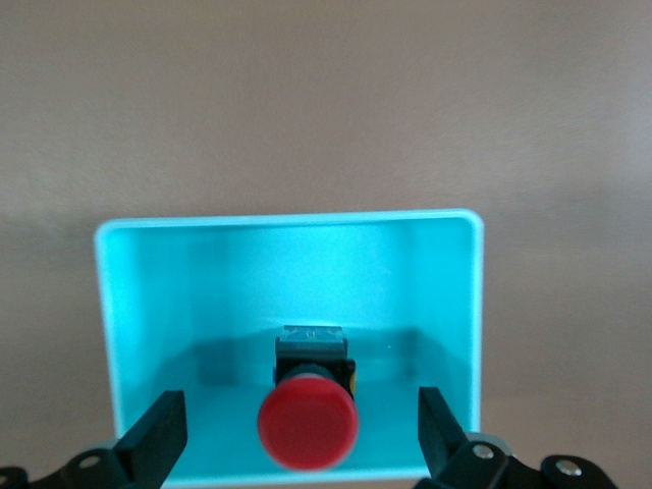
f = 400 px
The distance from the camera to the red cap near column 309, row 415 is 14.5cm.
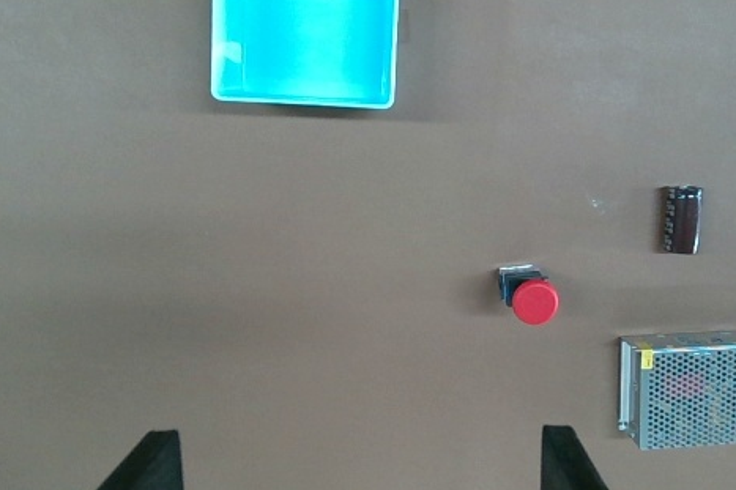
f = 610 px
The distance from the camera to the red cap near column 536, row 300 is 50.8cm.
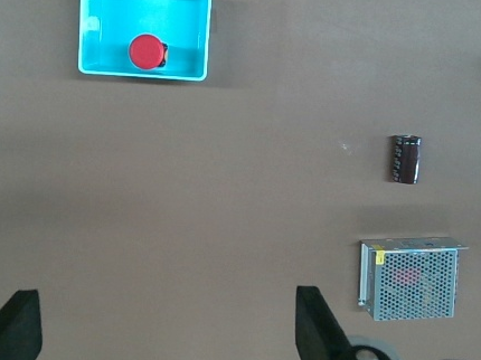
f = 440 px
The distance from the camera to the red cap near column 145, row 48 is 47.5cm.
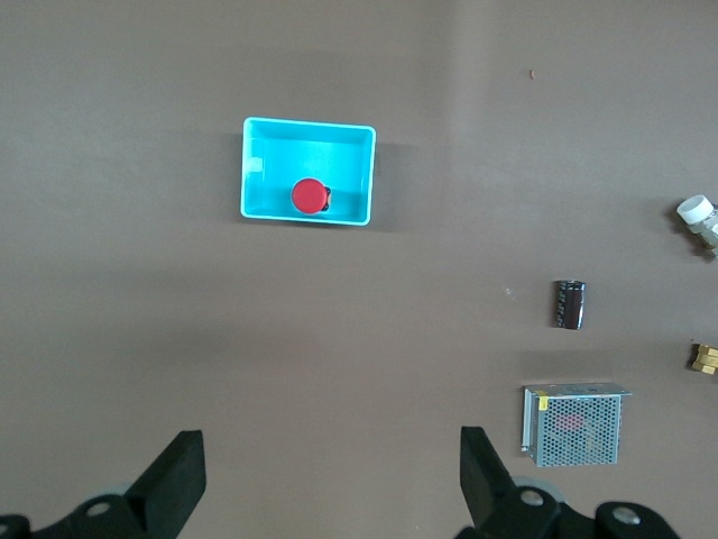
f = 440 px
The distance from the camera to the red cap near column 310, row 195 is 47.6cm.
